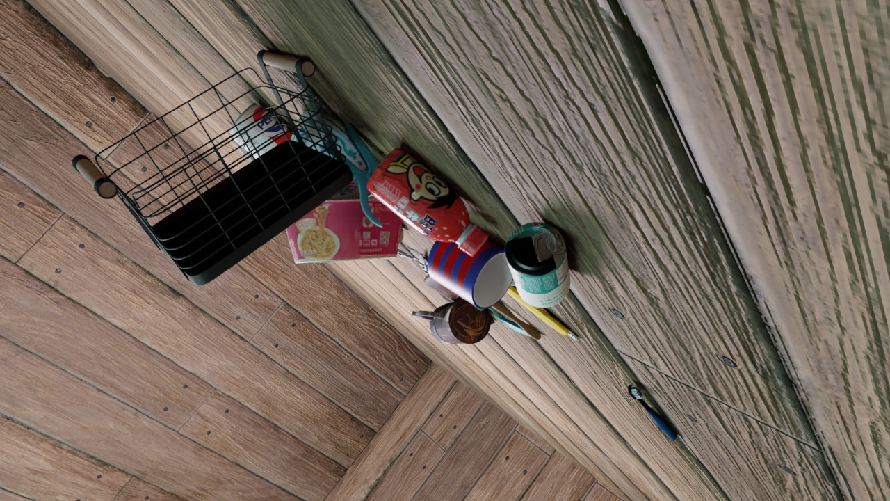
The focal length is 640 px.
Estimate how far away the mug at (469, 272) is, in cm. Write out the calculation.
Opposite edges: (427, 273), (511, 273)
Real size ≈ 10.1 cm
Size in the image = 511 − 427 = 84 px
Distance = focal length × real size / size in the image = 640 × 10.1 / 84 = 77.0 cm
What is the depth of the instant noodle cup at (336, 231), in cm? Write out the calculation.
Opposite edges: (286, 233), (401, 226)
Real size ≈ 15.6 cm
Size in the image = √((401 − 286)² + (233 − 226)²) = 115 px
Distance = focal length × real size / size in the image = 640 × 15.6 / 115 = 86.8 cm
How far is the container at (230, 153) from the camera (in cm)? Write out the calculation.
Opposite edges: (94, 189), (315, 67)
Real size ≈ 27.1 cm
Size in the image = √((315 − 94)² + (189 − 67)²) = 252 px
Distance = focal length × real size / size in the image = 640 × 27.1 / 252 = 68.8 cm
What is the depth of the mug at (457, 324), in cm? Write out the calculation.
Opposite edges: (412, 313), (493, 320)
Real size ≈ 14.7 cm
Size in the image = √((493 − 412)² + (320 − 313)²) = 81 px
Distance = focal length × real size / size in the image = 640 × 14.7 / 81 = 116.1 cm
